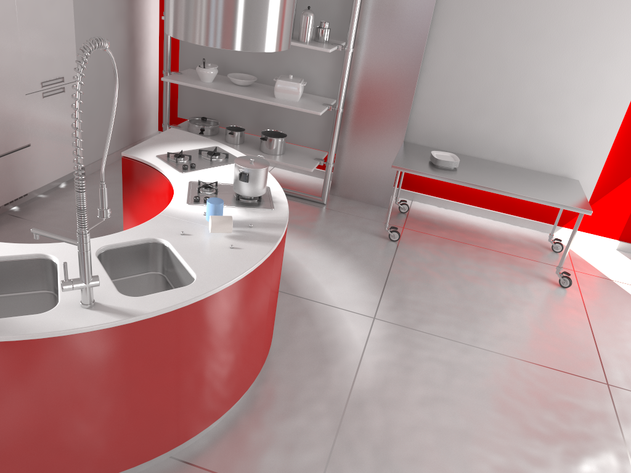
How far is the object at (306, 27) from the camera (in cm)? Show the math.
Edges: (309, 5), (305, 43)
Actual size ≈ 30.6 cm
Apparent size = sqrt((309 - 305)^2 + (43 - 5)^2) = 38 px
Focal length ≈ 550 px
Depth = focal length * actual size / apparent size = 550 * 30.6 / 38 = 442.9 cm
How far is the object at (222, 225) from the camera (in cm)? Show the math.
Edges: (208, 224), (232, 224)
Actual size ≈ 11.2 cm
Apparent size = 232 - 208 = 24 px
Depth = focal length * actual size / apparent size = 550 * 11.2 / 24 = 256.7 cm
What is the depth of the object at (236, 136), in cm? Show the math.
Edges: (225, 135), (244, 135)
Actual size ≈ 18.1 cm
Apparent size = 244 - 225 = 19 px
Depth = focal length * actual size / apparent size = 550 * 18.1 / 19 = 523.9 cm
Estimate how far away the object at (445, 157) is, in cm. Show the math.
Edges: (431, 154), (458, 158)
Actual size ≈ 23.1 cm
Apparent size = sqrt((458 - 431)^2 + (158 - 154)^2) = 27 px
Depth = focal length * actual size / apparent size = 550 * 23.1 / 27 = 470.6 cm
